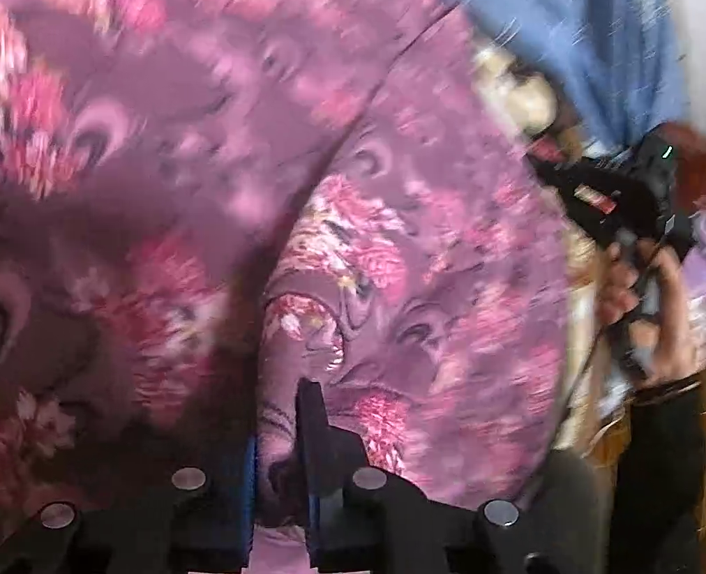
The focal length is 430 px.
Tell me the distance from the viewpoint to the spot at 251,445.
3.7 in
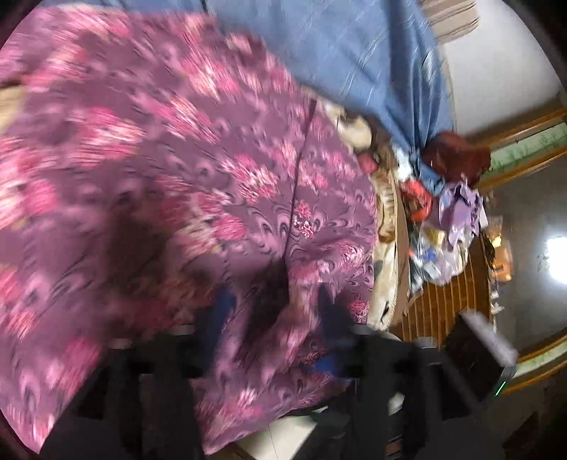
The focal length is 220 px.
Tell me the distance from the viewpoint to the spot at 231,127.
8.4 in
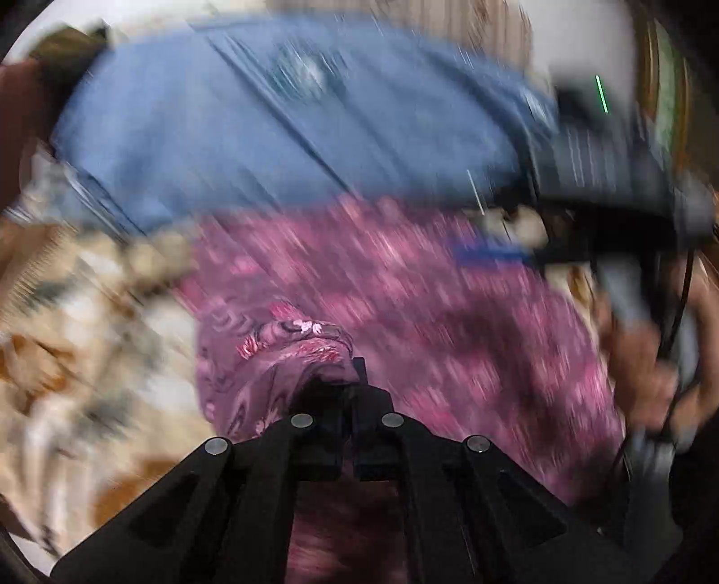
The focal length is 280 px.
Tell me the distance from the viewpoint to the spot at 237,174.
15.5 in
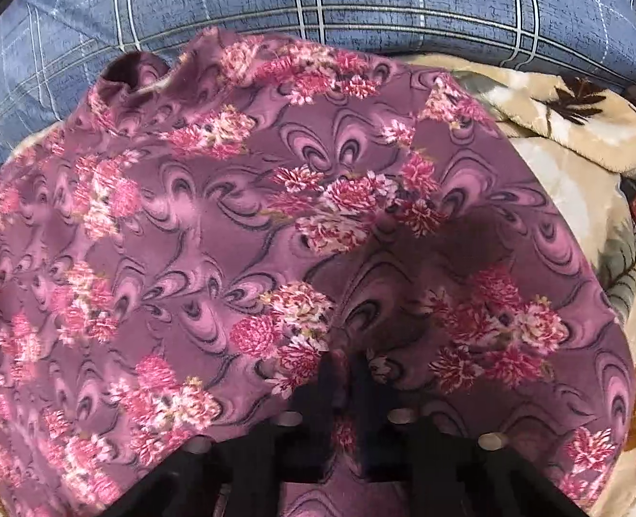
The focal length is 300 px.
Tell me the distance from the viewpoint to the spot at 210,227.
5.1 in
